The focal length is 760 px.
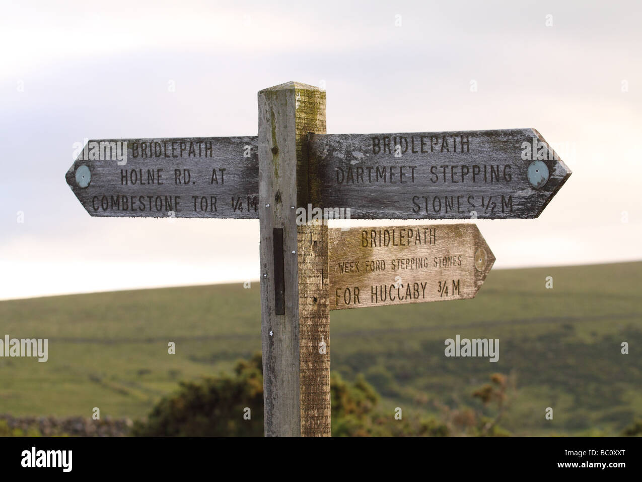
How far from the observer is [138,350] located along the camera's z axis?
33.1 m

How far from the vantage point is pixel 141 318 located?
3853cm

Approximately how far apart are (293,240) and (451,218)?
83 centimetres

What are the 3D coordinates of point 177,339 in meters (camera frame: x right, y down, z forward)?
(-6.68, 4.60, 35.33)

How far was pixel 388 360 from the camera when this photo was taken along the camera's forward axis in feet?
101

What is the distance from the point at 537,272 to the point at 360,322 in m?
18.3

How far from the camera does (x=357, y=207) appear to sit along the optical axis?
3882 millimetres

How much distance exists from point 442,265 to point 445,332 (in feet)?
103

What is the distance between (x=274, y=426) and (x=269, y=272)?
83 cm

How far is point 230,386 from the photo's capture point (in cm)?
1147

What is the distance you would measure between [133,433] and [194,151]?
9.68 meters

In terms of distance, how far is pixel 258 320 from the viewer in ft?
129

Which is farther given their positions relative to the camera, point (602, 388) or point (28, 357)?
point (28, 357)

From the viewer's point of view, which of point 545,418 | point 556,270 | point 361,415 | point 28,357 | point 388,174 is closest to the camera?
point 388,174

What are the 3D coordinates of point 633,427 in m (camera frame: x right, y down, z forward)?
(4.95, 2.95, 11.95)

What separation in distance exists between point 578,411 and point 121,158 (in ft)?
81.3

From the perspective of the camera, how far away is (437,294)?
494 cm

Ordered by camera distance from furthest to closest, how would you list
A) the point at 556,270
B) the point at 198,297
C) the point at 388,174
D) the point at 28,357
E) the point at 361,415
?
the point at 556,270, the point at 198,297, the point at 28,357, the point at 361,415, the point at 388,174

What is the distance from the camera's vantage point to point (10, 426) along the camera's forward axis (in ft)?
49.7

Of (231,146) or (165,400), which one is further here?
(165,400)

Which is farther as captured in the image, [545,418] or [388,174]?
[545,418]

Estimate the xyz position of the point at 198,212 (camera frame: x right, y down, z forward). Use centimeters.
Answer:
(-69, -16, 427)

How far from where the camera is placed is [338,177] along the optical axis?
3.91m
